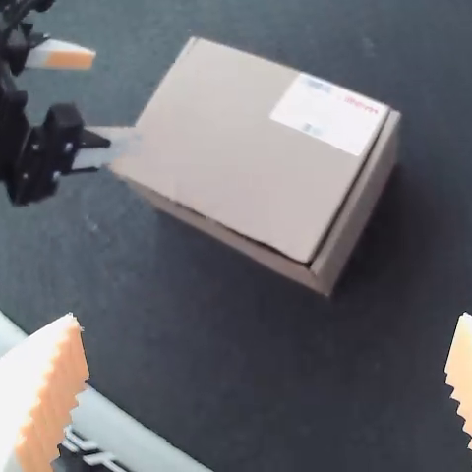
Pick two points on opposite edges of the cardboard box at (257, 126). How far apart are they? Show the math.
Actual size ≈ 14.0 cm
Endpoints: (205, 231), (287, 67)
Apparent size = √((287 − 205)² + (231 − 67)²) = 183 px
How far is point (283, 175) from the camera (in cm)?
35.5
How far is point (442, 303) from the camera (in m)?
0.405
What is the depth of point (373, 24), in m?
0.480
